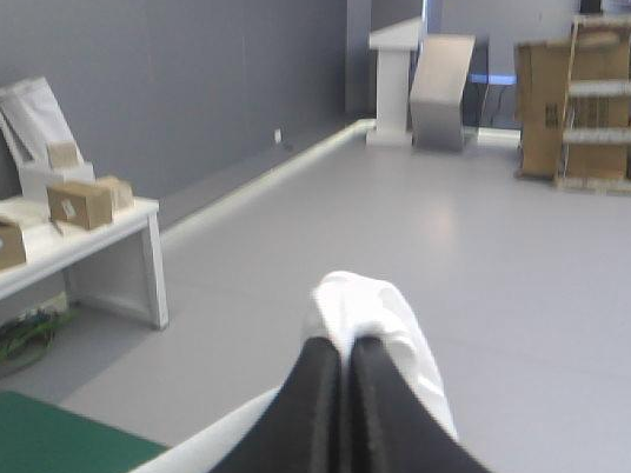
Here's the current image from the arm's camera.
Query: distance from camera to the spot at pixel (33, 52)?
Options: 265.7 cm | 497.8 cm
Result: 265.7 cm
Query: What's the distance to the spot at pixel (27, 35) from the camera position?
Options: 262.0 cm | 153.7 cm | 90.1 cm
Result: 262.0 cm
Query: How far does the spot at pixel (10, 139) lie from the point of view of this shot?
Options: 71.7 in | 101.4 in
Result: 101.4 in
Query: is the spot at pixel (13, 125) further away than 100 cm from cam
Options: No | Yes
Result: Yes
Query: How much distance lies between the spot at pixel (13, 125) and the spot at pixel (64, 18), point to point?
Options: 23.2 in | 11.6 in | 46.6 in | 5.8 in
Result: 23.2 in
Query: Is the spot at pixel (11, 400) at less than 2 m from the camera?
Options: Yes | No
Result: Yes
